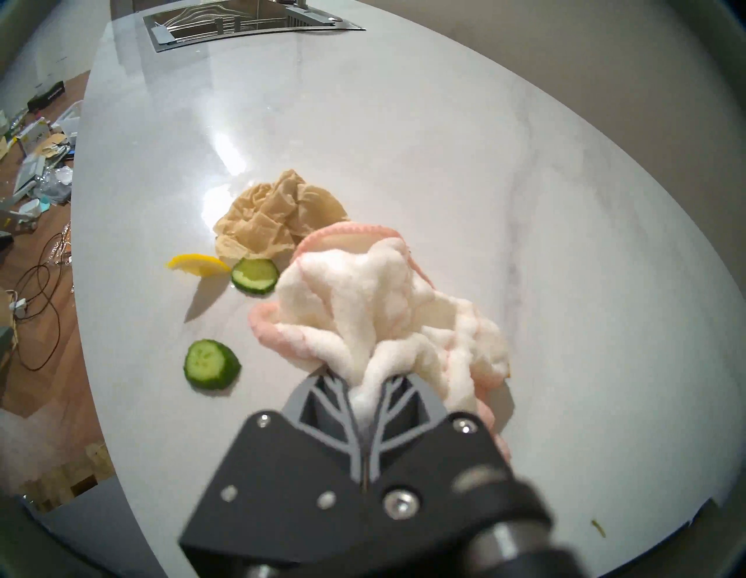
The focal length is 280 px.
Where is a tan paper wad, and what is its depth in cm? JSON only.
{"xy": [278, 220], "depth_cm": 17.6}
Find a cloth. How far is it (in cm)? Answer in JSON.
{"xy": [362, 314], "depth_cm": 9.7}
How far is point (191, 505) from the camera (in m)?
0.11
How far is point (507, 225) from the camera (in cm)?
25.4
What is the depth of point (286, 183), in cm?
17.6
